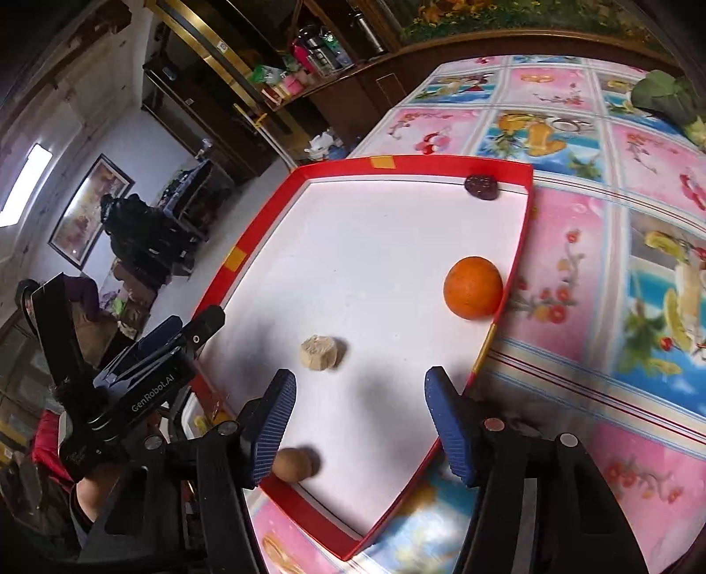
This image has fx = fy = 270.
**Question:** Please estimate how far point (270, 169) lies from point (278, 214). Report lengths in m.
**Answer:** roughly 3.295 m

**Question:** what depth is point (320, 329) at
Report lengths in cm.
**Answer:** Depth: 19.8 cm.

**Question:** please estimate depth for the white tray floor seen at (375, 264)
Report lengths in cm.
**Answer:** I'd estimate 20.1 cm.

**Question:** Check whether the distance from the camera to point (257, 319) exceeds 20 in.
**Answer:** nope

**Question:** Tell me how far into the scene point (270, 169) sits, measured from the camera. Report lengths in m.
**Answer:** 3.008 m, roughly.

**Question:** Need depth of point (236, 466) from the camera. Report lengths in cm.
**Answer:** Point (236, 466) sits about 6.2 cm away.

